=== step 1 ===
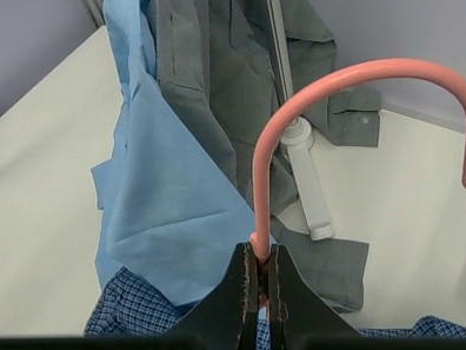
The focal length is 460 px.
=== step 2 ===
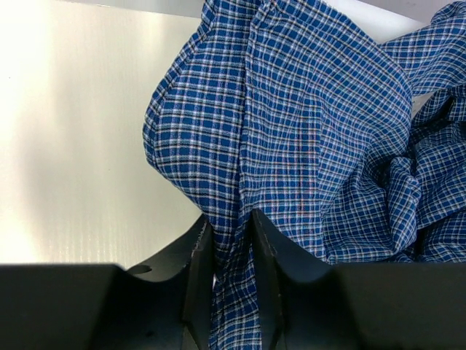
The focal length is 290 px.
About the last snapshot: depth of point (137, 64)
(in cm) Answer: 23.2 centimeters
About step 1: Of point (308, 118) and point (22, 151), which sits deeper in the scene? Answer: point (22, 151)
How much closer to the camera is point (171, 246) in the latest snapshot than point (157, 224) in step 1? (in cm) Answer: 31.0 centimeters
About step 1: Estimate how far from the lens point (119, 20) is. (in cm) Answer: 32.1 centimeters
